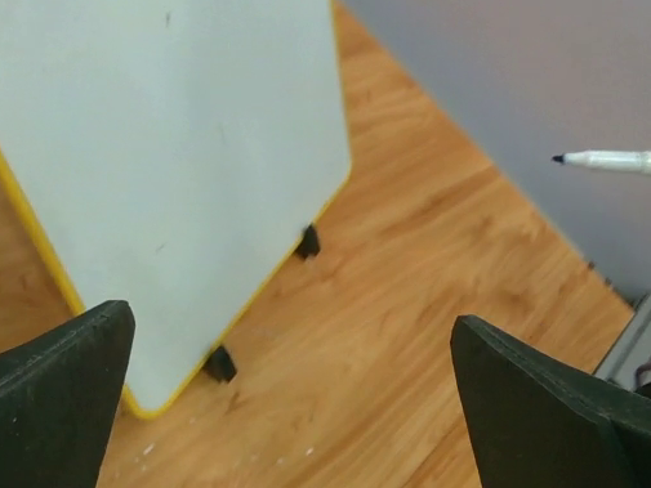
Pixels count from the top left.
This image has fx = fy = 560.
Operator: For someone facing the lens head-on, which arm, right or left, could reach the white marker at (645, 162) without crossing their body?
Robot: left
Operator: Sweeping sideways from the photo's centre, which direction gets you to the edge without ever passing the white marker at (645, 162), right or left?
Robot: left
